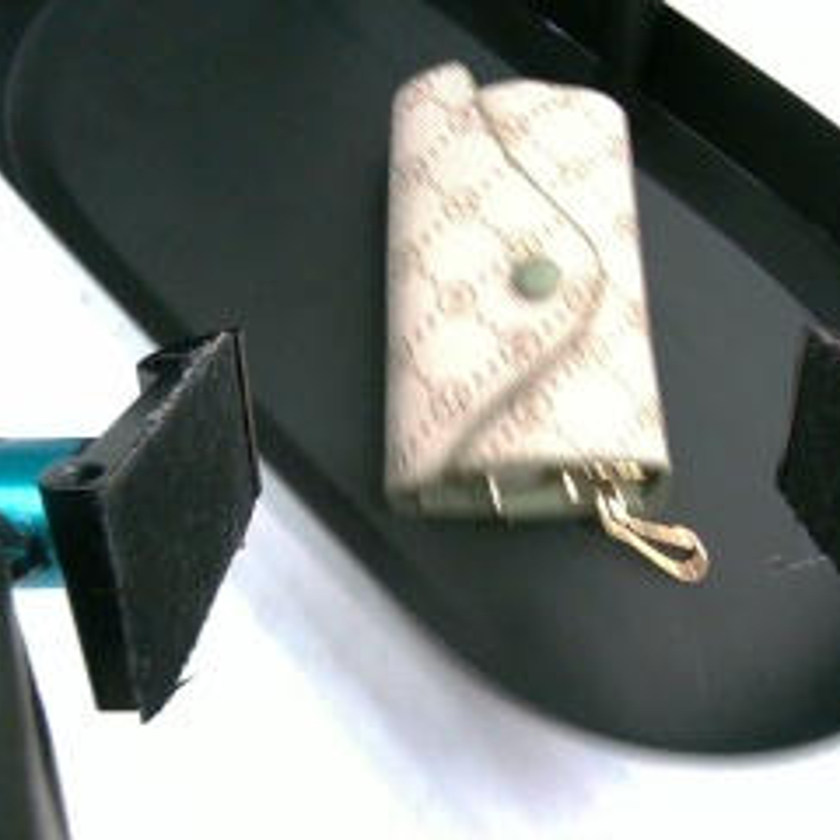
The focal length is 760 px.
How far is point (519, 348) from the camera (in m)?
0.156
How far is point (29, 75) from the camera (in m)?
0.216
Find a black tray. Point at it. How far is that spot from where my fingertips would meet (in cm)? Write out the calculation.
Where the fingertips would meet: at (517, 463), depth ~ 11.2 cm
Black tray: at (176, 117), depth ~ 21.5 cm
Forward = object depth - fingertip depth = 21.5 - 11.2 = 10.3 cm
Right of the fingertips ~ -8.8 cm
Down from the fingertips ~ -9.2 cm
Straight-line distance = sqrt(forward**2 + right**2 + down**2) = sqrt(10.3**2 + (-8.8)**2 + (-9.2)**2) = 16.4 cm
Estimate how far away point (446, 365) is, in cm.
15.7
